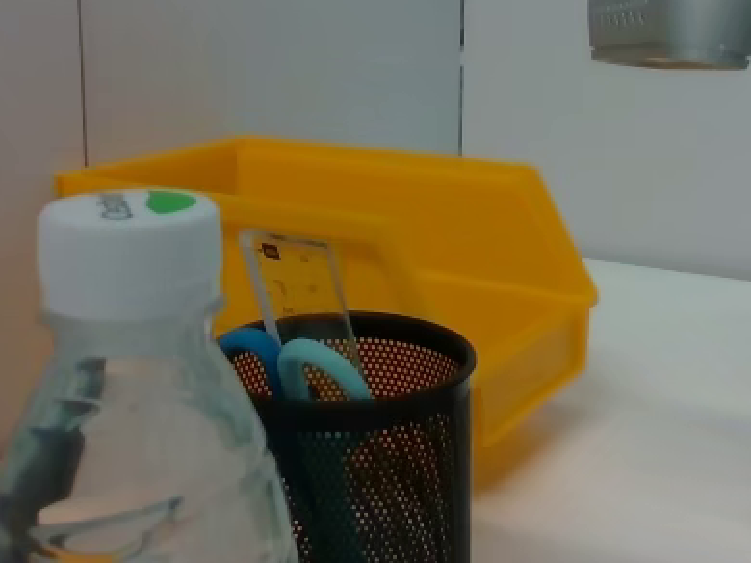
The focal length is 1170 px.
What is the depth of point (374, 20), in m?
0.791
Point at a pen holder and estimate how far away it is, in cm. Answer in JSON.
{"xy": [374, 471], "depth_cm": 32.1}
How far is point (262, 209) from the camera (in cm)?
49.0
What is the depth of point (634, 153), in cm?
85.8
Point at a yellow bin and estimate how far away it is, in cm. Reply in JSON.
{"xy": [459, 243], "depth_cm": 58.8}
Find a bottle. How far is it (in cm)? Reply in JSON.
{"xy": [139, 490], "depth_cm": 19.5}
